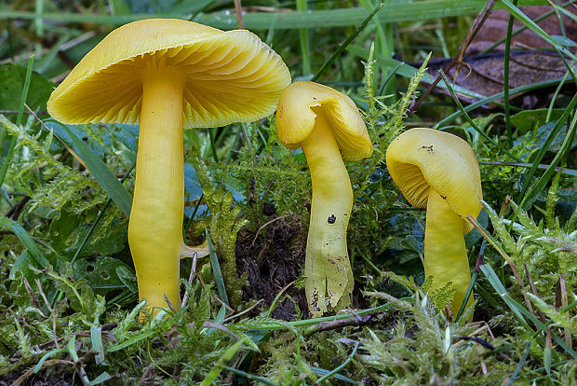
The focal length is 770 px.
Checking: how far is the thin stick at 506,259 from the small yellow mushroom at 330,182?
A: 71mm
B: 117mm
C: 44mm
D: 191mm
C
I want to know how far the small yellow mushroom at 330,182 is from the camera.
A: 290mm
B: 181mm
B
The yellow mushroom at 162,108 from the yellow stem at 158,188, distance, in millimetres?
19mm
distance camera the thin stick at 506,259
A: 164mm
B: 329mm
A
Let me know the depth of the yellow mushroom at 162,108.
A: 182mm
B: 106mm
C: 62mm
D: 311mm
A
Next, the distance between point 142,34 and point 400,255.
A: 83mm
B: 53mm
A
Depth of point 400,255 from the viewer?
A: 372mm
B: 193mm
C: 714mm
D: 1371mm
B
